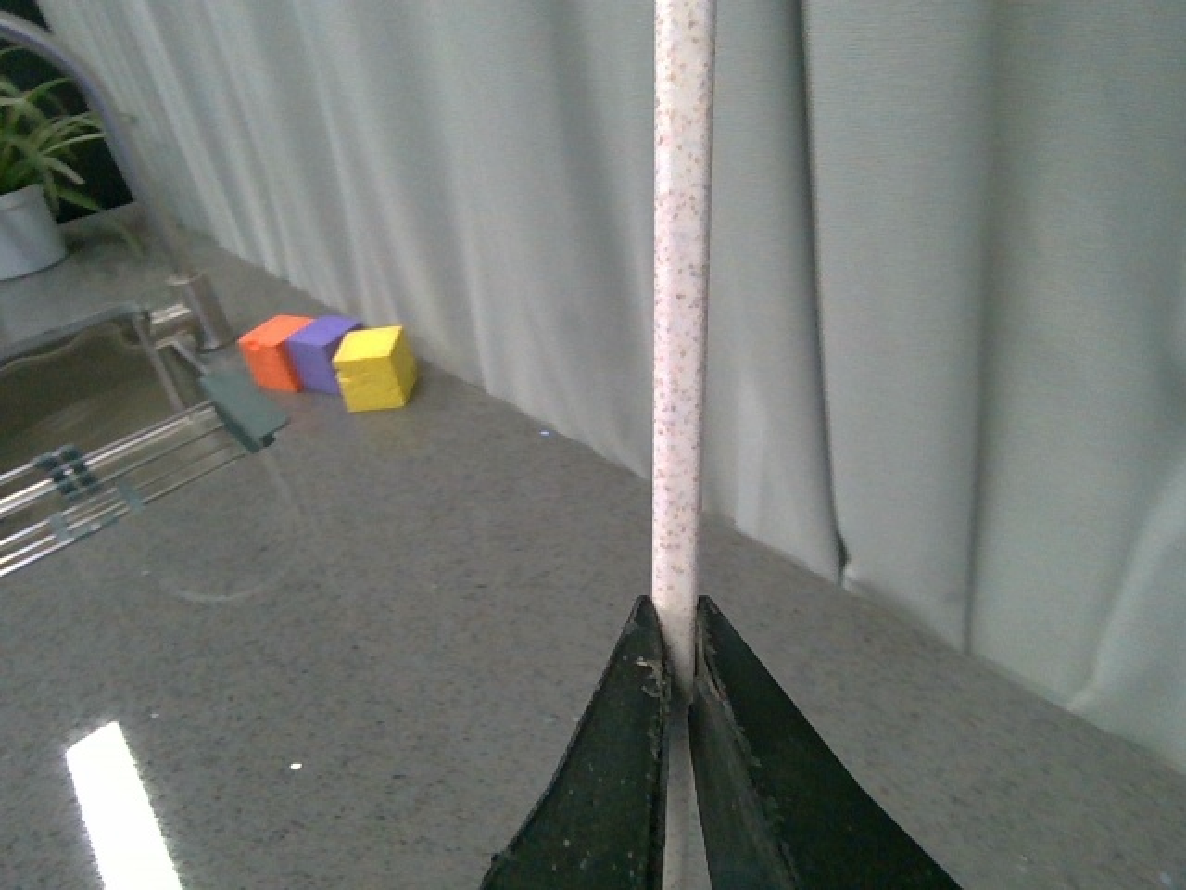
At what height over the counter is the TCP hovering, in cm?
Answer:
The tips are 29.0cm up.
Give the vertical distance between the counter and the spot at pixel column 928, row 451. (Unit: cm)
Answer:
Its height is 13.9cm.
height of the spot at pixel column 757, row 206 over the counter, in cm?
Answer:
It's 24.6cm up.
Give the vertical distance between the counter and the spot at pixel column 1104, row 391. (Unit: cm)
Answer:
Its height is 17.5cm.
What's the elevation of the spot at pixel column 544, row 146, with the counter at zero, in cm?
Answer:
It's 25.8cm up.
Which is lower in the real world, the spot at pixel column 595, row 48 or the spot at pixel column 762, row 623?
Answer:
It's the spot at pixel column 762, row 623.
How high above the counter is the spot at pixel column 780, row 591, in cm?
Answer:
It's 0.0cm up.
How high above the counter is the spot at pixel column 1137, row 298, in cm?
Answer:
Its height is 22.1cm.
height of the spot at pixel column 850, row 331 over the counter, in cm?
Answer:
Its height is 20.5cm.
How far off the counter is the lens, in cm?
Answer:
It's 36.7cm up.
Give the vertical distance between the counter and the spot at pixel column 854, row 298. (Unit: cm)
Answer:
Its height is 22.2cm.
